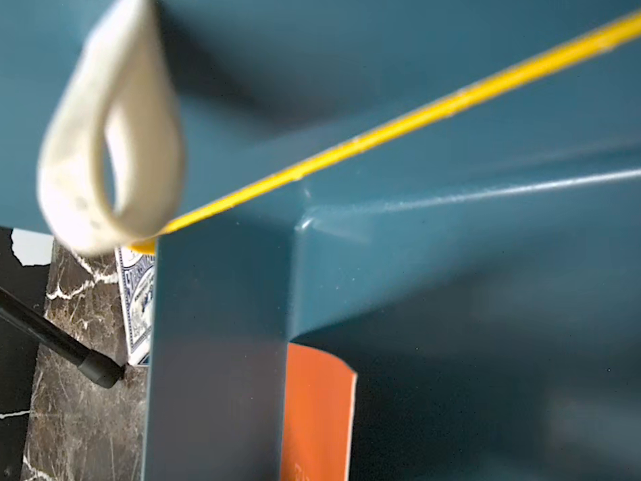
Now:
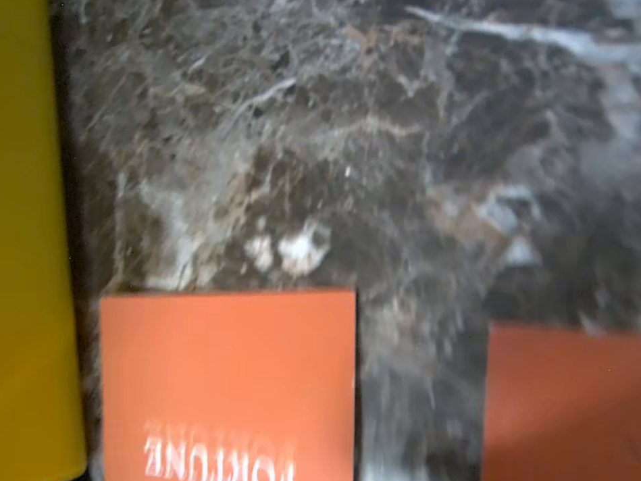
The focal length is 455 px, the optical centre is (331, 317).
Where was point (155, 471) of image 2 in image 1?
out of view
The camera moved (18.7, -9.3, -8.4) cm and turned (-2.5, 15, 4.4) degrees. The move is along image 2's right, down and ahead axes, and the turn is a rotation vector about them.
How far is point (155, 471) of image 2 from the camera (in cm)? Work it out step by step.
Same point in image 1: out of view, so can't triangulate
Depth by eye: about 15.8 cm
